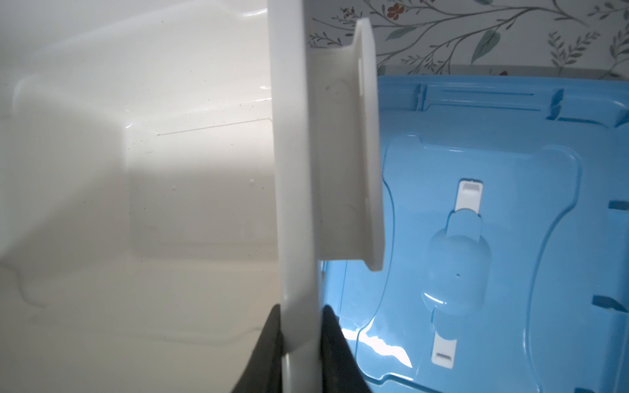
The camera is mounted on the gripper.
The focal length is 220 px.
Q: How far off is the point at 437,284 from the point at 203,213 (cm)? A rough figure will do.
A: 27 cm
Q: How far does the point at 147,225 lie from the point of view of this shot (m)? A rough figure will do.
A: 0.30 m
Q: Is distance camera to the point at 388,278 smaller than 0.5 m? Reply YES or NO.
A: YES
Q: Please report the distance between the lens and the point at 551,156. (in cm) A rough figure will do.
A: 19 cm
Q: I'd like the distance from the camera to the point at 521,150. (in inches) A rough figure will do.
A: 8 in
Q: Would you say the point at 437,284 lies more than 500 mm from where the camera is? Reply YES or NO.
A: NO
